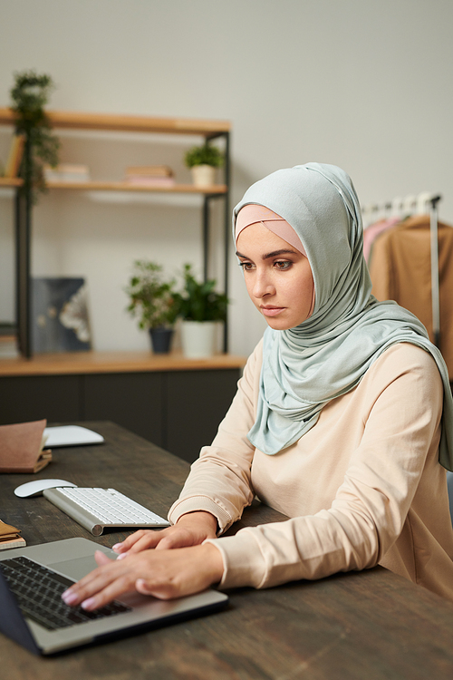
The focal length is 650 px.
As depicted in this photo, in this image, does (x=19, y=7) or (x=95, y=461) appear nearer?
(x=95, y=461)

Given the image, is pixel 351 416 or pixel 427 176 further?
pixel 427 176

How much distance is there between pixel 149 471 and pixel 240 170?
8.96 ft

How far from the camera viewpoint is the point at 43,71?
3480mm

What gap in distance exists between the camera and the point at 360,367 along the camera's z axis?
1122 millimetres

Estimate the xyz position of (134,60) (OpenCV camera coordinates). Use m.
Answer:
(-0.51, -1.56, 3.63)

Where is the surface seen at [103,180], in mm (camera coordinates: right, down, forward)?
(-694, -899, 3689)

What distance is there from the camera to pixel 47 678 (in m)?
0.66

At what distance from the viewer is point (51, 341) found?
359cm

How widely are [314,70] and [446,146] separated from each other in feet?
3.39

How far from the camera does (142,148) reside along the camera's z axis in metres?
3.71

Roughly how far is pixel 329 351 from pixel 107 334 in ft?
8.89

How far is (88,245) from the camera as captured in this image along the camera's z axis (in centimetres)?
366

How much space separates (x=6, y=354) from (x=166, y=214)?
47.8 inches

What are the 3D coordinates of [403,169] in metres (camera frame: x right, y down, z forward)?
(1.14, -1.10, 4.21)

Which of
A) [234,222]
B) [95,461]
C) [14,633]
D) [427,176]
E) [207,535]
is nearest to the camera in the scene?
[14,633]

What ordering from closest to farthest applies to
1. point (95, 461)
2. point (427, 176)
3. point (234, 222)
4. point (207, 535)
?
point (207, 535), point (234, 222), point (95, 461), point (427, 176)

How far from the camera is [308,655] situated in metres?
0.69

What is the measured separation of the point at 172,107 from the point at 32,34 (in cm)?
82

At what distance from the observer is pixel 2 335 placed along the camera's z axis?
3.26 m

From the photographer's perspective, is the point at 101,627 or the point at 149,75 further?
the point at 149,75

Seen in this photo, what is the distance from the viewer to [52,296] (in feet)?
11.8

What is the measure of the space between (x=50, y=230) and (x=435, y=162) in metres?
2.50
